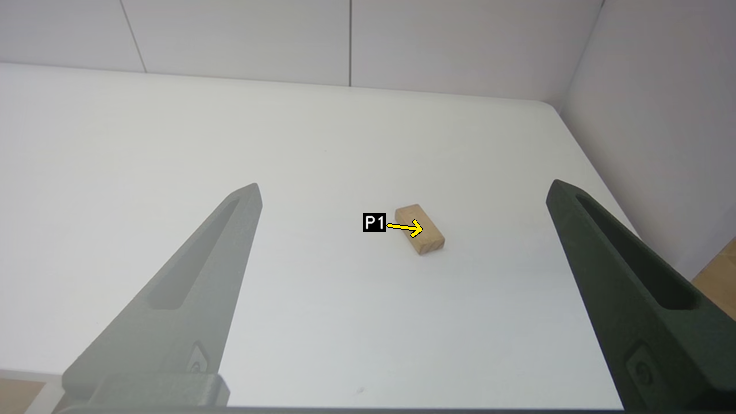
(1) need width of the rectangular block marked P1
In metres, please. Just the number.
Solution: 0.031
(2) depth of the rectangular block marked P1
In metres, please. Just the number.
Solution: 0.369
